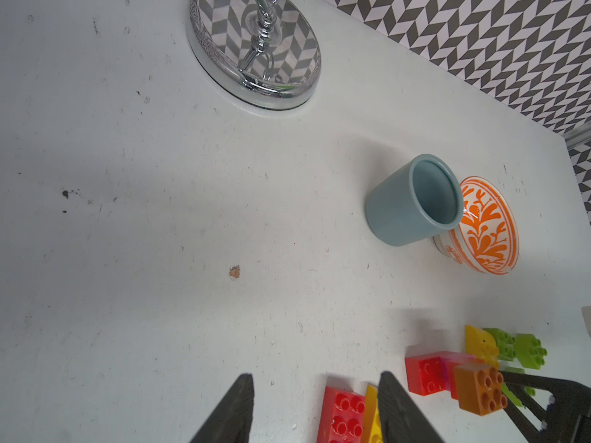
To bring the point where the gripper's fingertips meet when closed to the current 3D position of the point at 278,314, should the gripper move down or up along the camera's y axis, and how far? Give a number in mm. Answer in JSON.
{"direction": "down", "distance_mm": 24}

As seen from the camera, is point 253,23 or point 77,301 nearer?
point 77,301

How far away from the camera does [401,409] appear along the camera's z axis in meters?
0.07

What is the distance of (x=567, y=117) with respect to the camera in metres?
0.60

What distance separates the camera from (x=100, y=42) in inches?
9.45

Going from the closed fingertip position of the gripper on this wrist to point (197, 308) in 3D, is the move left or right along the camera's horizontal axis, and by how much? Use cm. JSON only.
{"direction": "left", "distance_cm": 8.3}

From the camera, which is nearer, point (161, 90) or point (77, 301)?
point (77, 301)

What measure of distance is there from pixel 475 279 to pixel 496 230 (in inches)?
2.75

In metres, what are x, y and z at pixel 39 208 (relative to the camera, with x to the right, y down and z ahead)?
(-0.182, -0.008, 0.185)

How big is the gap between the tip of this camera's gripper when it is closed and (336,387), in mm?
162

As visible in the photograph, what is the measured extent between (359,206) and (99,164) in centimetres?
25.3

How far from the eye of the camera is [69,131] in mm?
208

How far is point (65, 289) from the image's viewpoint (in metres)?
0.17

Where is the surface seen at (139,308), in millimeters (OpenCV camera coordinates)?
(-117, 63, 187)

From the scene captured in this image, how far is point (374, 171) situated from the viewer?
32.5 cm

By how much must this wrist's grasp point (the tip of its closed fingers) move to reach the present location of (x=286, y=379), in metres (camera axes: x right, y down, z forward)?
(-0.012, 0.073, 0.117)

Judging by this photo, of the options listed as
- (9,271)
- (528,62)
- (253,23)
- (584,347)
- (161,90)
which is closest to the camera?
(9,271)

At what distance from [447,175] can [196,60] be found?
0.29 meters

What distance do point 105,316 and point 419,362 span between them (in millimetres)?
284

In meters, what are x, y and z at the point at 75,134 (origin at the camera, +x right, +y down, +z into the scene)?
(-0.174, -0.064, 0.208)

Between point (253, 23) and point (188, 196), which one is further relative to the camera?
point (253, 23)

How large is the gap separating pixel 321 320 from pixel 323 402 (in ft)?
0.22

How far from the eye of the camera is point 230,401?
0.07 meters

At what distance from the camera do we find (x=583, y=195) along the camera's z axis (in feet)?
2.08

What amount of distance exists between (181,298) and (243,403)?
5.76 inches

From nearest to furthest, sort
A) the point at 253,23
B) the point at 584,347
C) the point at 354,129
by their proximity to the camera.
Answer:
the point at 253,23, the point at 354,129, the point at 584,347

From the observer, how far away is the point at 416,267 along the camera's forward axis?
30.4 centimetres
